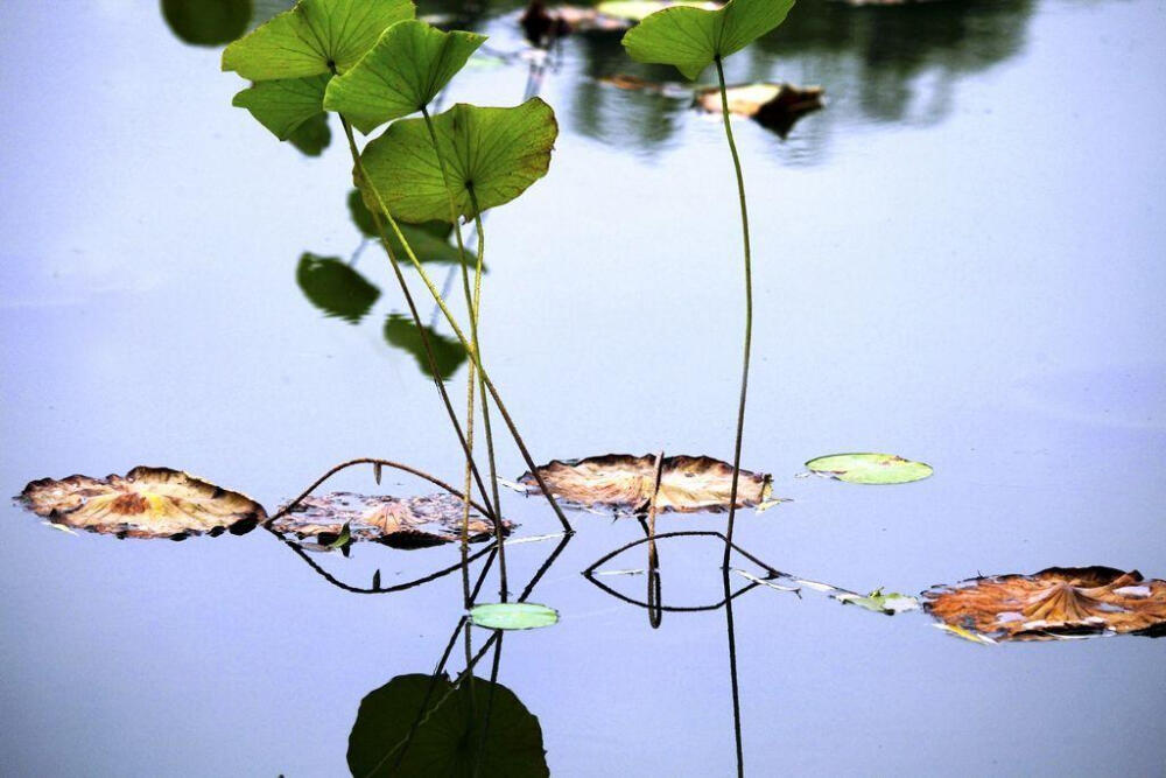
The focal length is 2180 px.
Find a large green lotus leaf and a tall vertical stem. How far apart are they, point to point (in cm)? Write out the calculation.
Large green lotus leaf: at (466, 158), depth ≈ 341.1 cm
Tall vertical stem: at (747, 312), depth ≈ 326.0 cm
Difference in the image plane ≈ 49.3 cm
Depth difference = 341.1 - 326.0 = 15.1 cm
Straight-line distance = √(difference in the image plane² + depth difference²) = √(49.3² + 15.1²) = 51.6 cm
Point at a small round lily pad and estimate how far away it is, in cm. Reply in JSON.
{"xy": [870, 468], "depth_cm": 359.7}
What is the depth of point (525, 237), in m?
4.676
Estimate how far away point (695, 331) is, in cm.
419.5
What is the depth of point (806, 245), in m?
4.603
